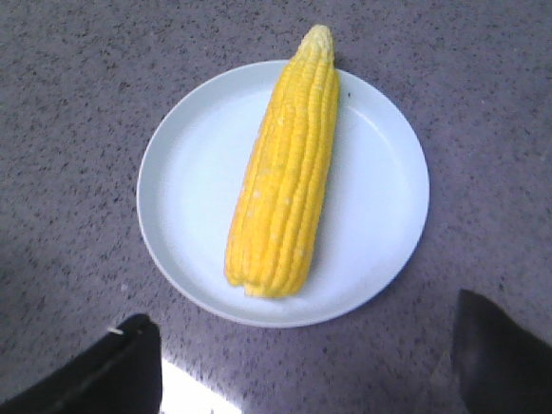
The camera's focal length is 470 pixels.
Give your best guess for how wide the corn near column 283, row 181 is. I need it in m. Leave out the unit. 0.047
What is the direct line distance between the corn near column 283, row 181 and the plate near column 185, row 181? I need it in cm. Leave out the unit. 8.5
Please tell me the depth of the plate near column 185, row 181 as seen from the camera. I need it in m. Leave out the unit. 0.318
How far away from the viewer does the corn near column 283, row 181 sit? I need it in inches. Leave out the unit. 10.5
